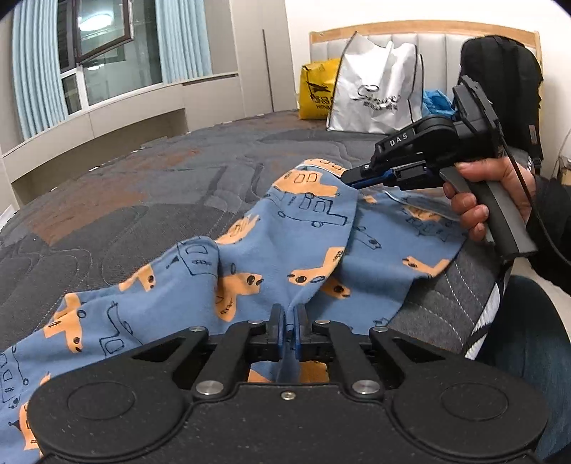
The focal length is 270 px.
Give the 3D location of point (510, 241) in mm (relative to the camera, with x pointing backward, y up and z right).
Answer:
(-180, 5, 201)

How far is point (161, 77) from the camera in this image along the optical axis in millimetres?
1891

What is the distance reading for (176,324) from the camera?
0.534 feet

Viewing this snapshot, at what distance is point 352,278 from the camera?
19.2cm

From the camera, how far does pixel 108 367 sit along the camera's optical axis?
0.199 ft

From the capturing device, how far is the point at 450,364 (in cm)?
6.3

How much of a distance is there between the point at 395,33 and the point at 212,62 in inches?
63.52

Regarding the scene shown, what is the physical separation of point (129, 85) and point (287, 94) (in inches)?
57.73

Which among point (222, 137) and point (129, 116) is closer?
point (222, 137)

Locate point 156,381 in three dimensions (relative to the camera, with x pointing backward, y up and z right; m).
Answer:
(-0.060, -0.037, -0.036)

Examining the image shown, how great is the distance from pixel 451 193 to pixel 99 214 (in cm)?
60.0

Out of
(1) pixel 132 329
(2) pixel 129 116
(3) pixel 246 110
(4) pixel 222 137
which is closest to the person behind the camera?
(1) pixel 132 329

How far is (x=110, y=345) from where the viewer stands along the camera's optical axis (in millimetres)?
152

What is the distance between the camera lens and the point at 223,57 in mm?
1747

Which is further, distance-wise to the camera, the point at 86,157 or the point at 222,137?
the point at 86,157

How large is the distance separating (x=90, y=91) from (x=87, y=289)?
242.0 centimetres

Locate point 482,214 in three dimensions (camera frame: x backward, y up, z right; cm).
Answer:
(-20.0, 3.0, 18.1)

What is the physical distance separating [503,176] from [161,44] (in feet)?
8.142

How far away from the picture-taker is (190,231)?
33.2 cm

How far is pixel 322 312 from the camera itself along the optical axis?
0.174 m

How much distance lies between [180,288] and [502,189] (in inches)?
11.85

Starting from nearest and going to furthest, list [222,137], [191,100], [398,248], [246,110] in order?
[398,248], [222,137], [191,100], [246,110]

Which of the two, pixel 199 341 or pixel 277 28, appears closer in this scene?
pixel 199 341
